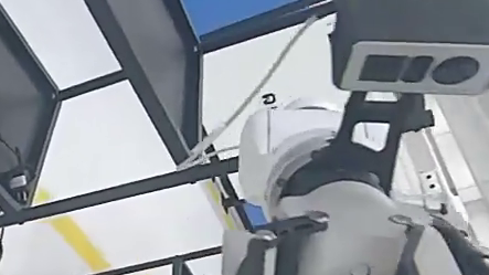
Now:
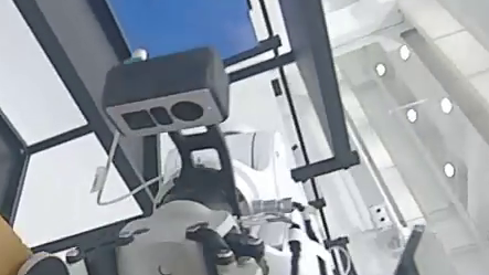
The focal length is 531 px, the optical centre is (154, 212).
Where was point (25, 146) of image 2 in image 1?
[57, 90]
